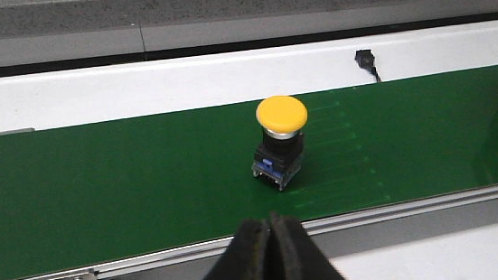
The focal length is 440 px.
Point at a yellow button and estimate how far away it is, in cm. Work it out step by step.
Location: (282, 114)
Opposite edges: (256, 114), (306, 114)
Size in the image = 306 - 256 = 50 px
Physical size ≈ 3.6 cm
Distance = focal length * physical size / size in the image = 440 * 3.6 / 50 = 31.7 cm
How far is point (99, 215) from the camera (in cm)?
35.2
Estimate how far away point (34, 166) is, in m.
0.382
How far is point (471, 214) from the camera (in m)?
0.444
